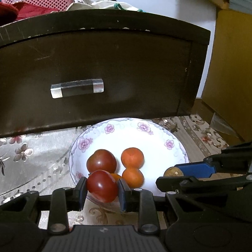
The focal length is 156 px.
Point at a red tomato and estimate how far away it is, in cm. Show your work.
Position in the image: (102, 186)
Edge pixels: (90, 173), (115, 198)
Size in the image = sqrt((115 - 90)^2 + (198 - 173)^2) = 35 px
Actual size ≈ 3.4 cm
Depth = focal length * actual size / size in the image = 156 * 3.4 / 35 = 15.2 cm
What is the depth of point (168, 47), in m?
0.23
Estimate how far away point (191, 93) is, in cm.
30.6
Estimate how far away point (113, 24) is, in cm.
19.1
